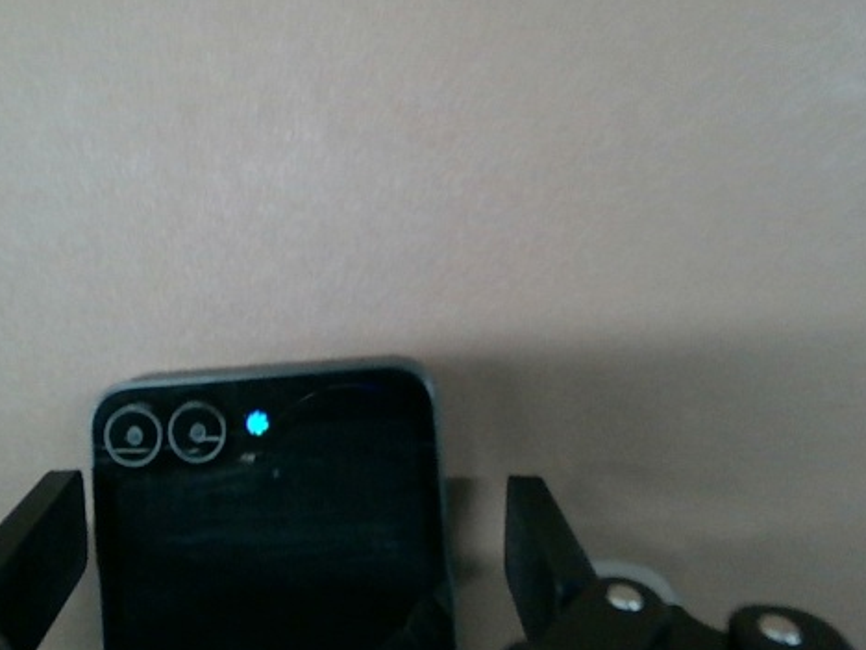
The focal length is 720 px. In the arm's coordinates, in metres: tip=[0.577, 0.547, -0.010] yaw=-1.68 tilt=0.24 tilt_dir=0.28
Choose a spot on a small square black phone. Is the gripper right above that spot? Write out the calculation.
Small square black phone: at (272, 528)
Going straight down, the gripper lands at: (301, 493)
Gap right in the picture ≈ -0.002 m
Gap up in the picture ≈ -0.001 m
Picture right, in the arm's axes = (cos(yaw), sin(yaw)) = (cos(-1.68), sin(-1.68)) = (-0.109, -0.994)
Picture up, in the arm's axes = (-sin(yaw), cos(yaw)) = (0.994, -0.109)
Move = gap right × picture right + gap up × picture up = -0.002 × (-0.109, -0.994) + (-0.001) × (0.994, -0.109) = (-0.001, 0.002) m
Goal = tip + move = (0.577, 0.547) + (-0.001, 0.002) = (0.576, 0.549) m
Distance to move = √((-0.001)² + 0.002²) = 0.002 m
Lined up (within 0.02 m)? 0.002 < 0.02, so yes
